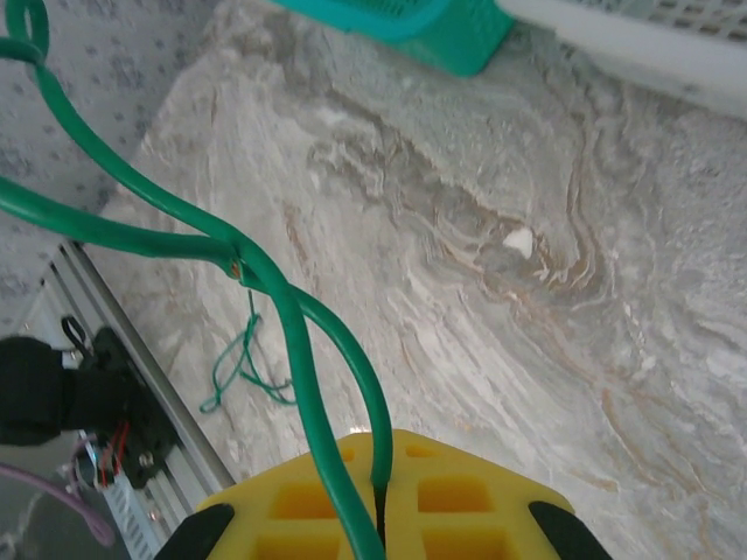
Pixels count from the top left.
(1) Which way across the photo must the white basket near (678, 47) be dragged so that it reaches the teal basket near (455, 35)? Answer right or left.
Solution: Left.
(2) The teal basket near (455, 35) is fixed in place. Closer to the camera or farther from it: which way does the white basket near (678, 47) have to go to reach it?
Solution: Farther.
(3) Hey, if I want the gripper to keep clear of the teal basket near (455, 35), should it head down or up in the picture?
Solution: Down.
(4) which way vertically in the image should the gripper go to back away from the white basket near (678, 47), down or up?
Solution: Down.
